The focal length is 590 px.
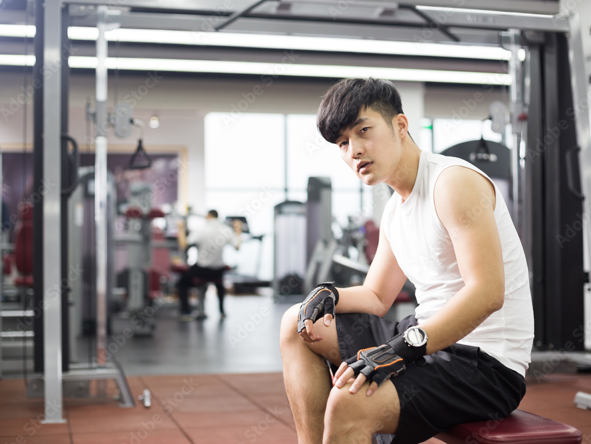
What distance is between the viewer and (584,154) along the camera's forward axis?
3030 millimetres

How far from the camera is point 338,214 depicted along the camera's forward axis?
1065 cm

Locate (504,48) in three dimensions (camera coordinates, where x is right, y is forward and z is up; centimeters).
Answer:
(129, 363, 106)

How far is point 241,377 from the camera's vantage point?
366 cm

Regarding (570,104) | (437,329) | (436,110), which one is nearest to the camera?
(437,329)

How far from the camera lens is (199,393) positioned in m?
3.22

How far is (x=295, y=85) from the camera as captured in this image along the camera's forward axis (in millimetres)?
8516

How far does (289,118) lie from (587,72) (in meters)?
7.49

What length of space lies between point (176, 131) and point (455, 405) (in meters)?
10.2

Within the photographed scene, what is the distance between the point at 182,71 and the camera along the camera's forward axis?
26.0 feet

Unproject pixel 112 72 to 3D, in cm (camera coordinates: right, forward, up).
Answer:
(-256, 825, 209)

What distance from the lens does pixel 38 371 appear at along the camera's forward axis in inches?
121

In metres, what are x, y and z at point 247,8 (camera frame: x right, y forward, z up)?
(-0.24, 3.02, 1.09)

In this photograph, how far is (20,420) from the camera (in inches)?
105

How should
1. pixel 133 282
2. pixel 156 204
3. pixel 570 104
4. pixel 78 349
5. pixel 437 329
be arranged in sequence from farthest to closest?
pixel 156 204 → pixel 133 282 → pixel 78 349 → pixel 570 104 → pixel 437 329

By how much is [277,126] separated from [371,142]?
9.57 m

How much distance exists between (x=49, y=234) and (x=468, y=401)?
214 cm

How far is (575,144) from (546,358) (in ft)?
4.46

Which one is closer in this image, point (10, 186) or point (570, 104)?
point (570, 104)

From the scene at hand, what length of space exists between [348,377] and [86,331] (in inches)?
187

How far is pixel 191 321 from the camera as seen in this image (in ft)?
22.0

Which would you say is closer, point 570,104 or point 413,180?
point 413,180

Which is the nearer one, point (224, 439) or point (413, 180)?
point (413, 180)
